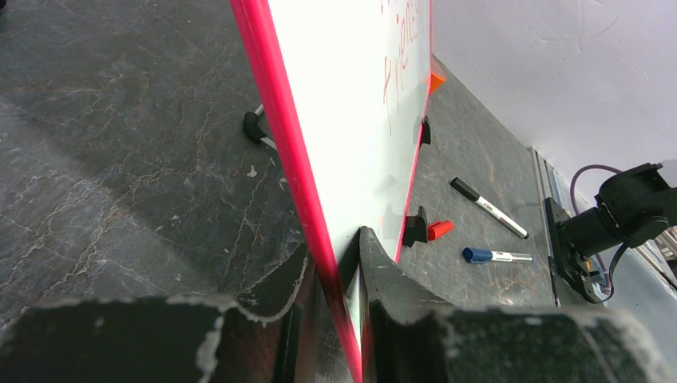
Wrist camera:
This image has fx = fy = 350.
- point (x=223, y=15) range from camera: 32.5 centimetres
- lens-to-point (x=394, y=185) distance: 22.0 centimetres
- point (x=85, y=52) to point (x=394, y=185) straight line: 20.9 centimetres
- deeper of point (x=346, y=40) and point (x=465, y=109): point (x=465, y=109)
